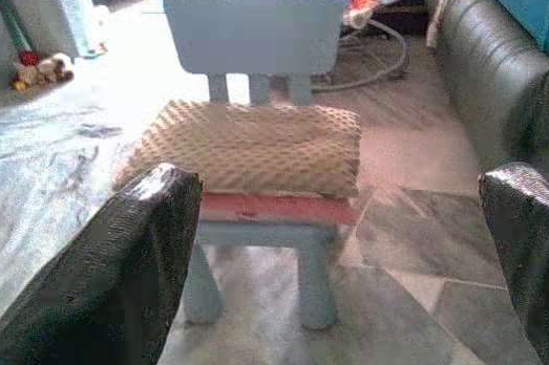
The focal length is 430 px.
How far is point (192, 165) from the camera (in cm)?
76.7
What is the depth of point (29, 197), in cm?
135.0
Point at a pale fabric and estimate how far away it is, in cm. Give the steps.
Position in the image: (243, 148)
Opposite edges: (136, 143), (358, 152)
Size in pixels = √((358 - 136)² + (152 - 143)²) = 222 px
Actual size ≈ 43.4 cm
Distance = focal length × actual size / size in pixels = 430 × 43.4 / 222 = 84.1 cm
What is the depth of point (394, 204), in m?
1.26
